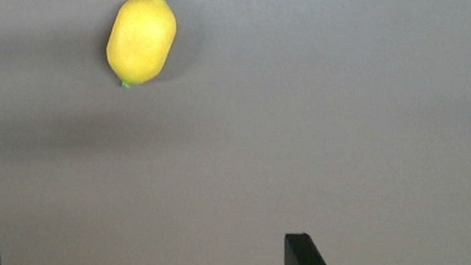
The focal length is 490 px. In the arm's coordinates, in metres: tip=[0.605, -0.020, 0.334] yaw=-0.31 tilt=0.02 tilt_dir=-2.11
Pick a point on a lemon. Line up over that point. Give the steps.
Lemon: pixel (143, 33)
Going straight down, the gripper lands at: (163, 79)
Error right in the image: about -0.017 m
Error up in the image: about 0.052 m
Image right, in the arm's axes = (cos(yaw), sin(yaw)) = (cos(-0.31), sin(-0.31)) = (0.952, -0.305)
Image up, in the arm's axes = (-sin(yaw), cos(yaw)) = (0.305, 0.952)
Move = error right * image right + error up * image up = -0.017 * (0.952, -0.305) + 0.052 * (0.305, 0.952) = (0.000, 0.055) m
New position = tip + move = (0.605, -0.020) + (0.000, 0.055) = (0.605, 0.035) m
Distance to move = sqrt(0.000^2 + 0.055^2) = 0.055 m
Lined up to begin with (within 0.02 m)? 0.055 >= 0.02, so no
